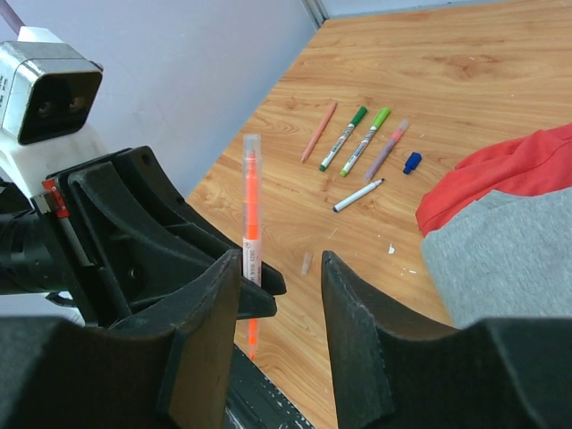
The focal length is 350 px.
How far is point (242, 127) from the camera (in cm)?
80.8
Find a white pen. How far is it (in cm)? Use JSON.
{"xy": [357, 196], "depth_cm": 51.7}
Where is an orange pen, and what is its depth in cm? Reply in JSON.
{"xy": [250, 201], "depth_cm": 17.2}
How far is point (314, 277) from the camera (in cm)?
49.0
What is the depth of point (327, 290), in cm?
12.4
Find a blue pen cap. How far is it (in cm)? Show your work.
Position in the image: (412, 162)
Opposite edges: (404, 174), (418, 153)
Span in the image = √((418 − 404)² + (174 − 153)²) = 25 px
Actual span ≈ 3.6 cm
Depth = focal length × actual span ÷ span in the image = 350 × 3.6 ÷ 25 = 50.4 cm
